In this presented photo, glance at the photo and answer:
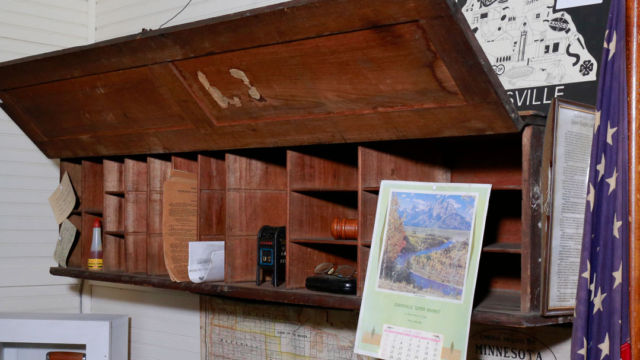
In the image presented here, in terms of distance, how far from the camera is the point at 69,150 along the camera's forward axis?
361 cm

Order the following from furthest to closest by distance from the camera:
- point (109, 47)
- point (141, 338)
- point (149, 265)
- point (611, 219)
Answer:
point (141, 338) → point (149, 265) → point (109, 47) → point (611, 219)

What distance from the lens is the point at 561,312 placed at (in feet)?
7.01

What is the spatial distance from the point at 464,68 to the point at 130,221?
6.61 ft

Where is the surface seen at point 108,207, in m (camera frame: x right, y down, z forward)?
(-1.11, 0.15, 3.52)

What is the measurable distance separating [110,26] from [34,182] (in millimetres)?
1073

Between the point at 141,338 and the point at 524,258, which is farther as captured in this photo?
the point at 141,338

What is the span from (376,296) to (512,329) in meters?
0.60

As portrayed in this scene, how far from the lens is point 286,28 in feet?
7.22

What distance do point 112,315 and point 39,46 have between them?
1694mm

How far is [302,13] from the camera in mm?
2121

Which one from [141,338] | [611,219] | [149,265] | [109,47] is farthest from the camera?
[141,338]

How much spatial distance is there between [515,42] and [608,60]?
54 centimetres

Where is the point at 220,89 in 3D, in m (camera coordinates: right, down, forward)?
(-0.39, -0.35, 2.64)

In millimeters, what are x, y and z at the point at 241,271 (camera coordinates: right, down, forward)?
(-348, 403, 2949)

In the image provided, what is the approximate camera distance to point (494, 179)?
2.64 m

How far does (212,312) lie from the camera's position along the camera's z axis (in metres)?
3.57

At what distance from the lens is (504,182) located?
2.61m

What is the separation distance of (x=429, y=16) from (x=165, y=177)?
1810mm

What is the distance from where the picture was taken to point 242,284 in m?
2.90

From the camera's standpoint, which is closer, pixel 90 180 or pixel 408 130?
pixel 408 130

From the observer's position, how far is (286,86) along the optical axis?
7.99 feet

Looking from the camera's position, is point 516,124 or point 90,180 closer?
point 516,124
